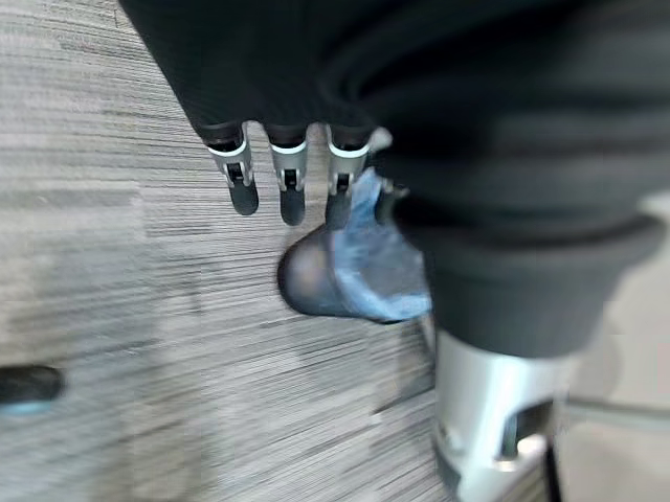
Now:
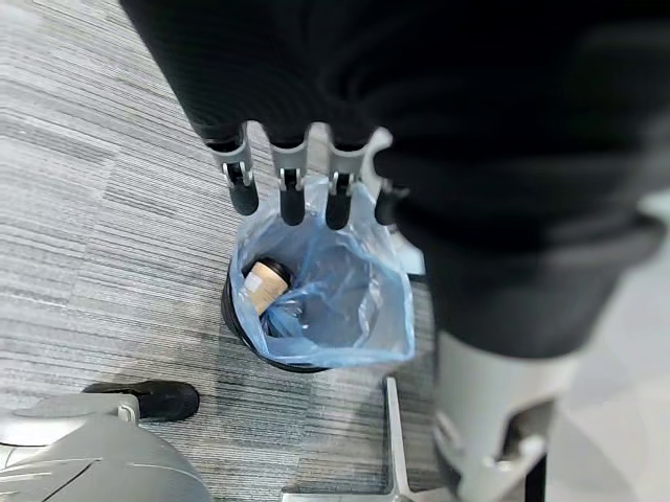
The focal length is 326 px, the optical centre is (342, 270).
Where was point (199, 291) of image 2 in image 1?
[258, 288]
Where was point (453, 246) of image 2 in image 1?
on the gripper
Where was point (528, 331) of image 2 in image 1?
on the gripper
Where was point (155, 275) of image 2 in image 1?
[218, 289]
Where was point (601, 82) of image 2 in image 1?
on the gripper
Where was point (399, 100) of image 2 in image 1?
on the gripper
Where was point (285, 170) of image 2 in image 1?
on the gripper
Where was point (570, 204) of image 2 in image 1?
on the gripper
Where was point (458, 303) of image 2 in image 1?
on the gripper
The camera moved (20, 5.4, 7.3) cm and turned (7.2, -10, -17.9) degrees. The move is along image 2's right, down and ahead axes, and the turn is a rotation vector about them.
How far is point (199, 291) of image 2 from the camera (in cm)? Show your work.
Same point in image 1: (258, 288)
Lens distortion: small
With the camera's turn undone = (258, 288) rotated by (-7.2, 10, 17.9) degrees = (308, 310)
Disparity in x = 308 − 199 = 109 px
Pixels from centre = 308 − 342 = -34 px
Depth = (focal length × move right − pixels from centre × move ahead) ÷ disparity = (326 × 20 − (-34) × 7.3) ÷ 109 = (6520 − (-248.2)) ÷ 109 = 6768.2 ÷ 109 = 62.1 cm
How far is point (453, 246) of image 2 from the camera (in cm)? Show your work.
Same point in image 1: it moves with the camera, so can't triangulate
Depth ≈ 5.6 cm
